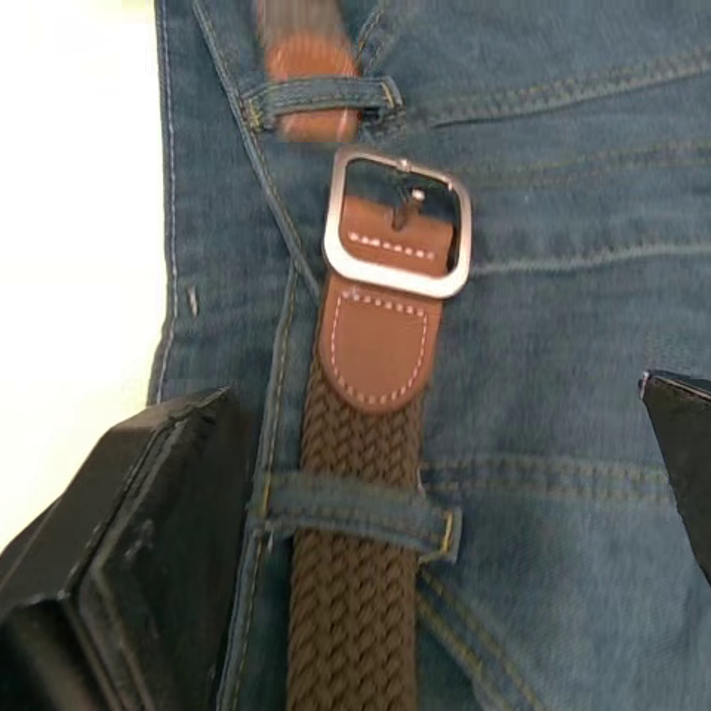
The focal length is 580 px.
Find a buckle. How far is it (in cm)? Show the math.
Position in the image: (437, 288)
Opposite edges: (330, 207), (470, 239)
Span in pixels = sqrt((470 - 330)^2 + (239 - 207)^2) = 144 px
Real span ≈ 3.5 cm
Distance from the camera = focal length * real span / span in pixels = 580 * 3.5 / 144 = 14.1 cm
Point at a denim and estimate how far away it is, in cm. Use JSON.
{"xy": [667, 162], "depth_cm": 18.4}
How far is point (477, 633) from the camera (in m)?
0.125
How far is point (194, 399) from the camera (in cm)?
8.6
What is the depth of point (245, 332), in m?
0.133
